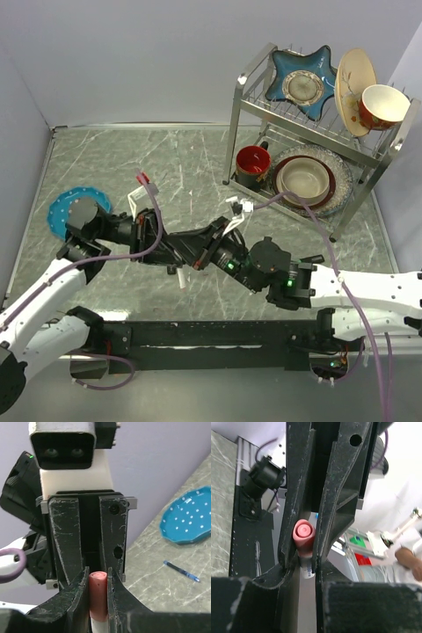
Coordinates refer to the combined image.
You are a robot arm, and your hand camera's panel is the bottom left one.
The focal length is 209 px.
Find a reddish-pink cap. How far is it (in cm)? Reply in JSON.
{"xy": [97, 594], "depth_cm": 12.4}
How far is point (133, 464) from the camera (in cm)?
67.0
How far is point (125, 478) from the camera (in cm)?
67.5
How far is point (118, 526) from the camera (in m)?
0.157
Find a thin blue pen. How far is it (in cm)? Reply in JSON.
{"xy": [181, 571], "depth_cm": 50.5}
